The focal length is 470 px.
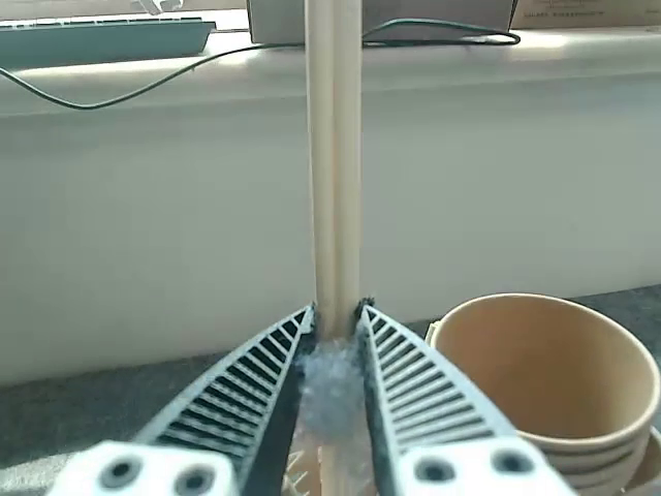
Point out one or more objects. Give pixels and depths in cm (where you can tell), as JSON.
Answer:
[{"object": "chopsticks", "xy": [336, 155]}, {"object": "cups", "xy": [542, 373], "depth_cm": 20.9}]

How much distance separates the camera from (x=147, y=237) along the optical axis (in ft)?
1.341

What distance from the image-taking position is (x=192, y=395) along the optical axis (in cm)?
9.6

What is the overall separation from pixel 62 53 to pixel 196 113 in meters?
0.095

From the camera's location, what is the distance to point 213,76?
331 mm

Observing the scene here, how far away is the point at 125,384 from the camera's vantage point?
1.441ft

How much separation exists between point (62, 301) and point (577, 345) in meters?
0.413

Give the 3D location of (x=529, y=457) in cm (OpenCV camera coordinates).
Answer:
(3.2, 3.4, 7.6)

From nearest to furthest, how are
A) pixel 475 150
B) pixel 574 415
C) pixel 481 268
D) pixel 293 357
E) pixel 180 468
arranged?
pixel 180 468 < pixel 293 357 < pixel 574 415 < pixel 475 150 < pixel 481 268

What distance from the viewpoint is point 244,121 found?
1.225ft

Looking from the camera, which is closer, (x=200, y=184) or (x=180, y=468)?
(x=180, y=468)

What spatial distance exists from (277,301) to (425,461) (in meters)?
0.394

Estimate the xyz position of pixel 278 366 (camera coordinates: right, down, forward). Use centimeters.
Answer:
(-1.2, 2.8, 11.0)

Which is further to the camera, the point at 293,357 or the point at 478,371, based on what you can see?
the point at 478,371

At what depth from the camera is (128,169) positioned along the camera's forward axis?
378 mm

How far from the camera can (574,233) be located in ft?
1.600

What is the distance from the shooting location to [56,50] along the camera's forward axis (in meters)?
0.311

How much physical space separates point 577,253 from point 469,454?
491 mm
